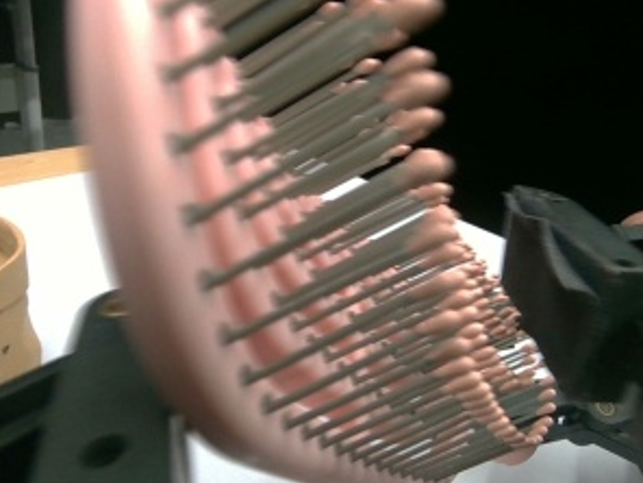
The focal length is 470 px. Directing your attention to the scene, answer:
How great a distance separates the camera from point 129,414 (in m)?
0.06

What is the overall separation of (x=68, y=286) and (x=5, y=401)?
26.1 cm

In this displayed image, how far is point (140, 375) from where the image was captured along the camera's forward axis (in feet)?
0.21

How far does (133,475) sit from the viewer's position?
0.05 metres

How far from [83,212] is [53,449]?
1.198 ft

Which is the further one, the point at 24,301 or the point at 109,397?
the point at 24,301

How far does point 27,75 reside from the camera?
5.098ft

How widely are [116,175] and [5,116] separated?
2.35 meters

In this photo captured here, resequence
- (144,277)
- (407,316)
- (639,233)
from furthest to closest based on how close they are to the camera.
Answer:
(639,233), (407,316), (144,277)

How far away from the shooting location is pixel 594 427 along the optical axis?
130mm

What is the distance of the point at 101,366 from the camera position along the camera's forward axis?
6.5 cm

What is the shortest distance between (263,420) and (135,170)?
0.04 metres

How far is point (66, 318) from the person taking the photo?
278mm

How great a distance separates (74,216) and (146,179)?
0.37 m

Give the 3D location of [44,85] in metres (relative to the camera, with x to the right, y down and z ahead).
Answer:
(-1.114, -0.628, 1.978)

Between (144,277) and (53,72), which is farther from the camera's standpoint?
(53,72)

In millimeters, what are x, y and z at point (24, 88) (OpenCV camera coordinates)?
(-940, -488, 1564)

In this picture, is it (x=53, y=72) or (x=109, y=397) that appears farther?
(x=53, y=72)

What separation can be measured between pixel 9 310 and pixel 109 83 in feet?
0.62

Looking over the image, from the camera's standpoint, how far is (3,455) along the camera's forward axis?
0.215 ft

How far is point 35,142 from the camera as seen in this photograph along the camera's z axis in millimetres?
1653

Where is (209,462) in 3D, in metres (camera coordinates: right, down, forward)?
(-0.050, 0.099, 0.216)

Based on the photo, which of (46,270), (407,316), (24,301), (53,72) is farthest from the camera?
(53,72)
